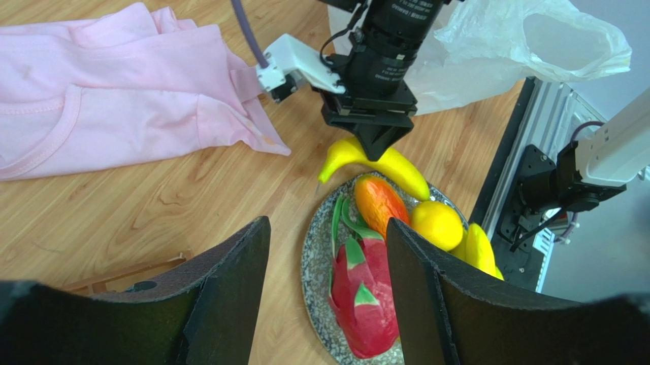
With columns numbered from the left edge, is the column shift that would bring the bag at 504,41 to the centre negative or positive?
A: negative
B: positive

A: negative

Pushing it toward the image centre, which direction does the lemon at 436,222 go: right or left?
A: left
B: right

A: left

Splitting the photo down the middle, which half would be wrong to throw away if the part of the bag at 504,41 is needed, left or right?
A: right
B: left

A: right

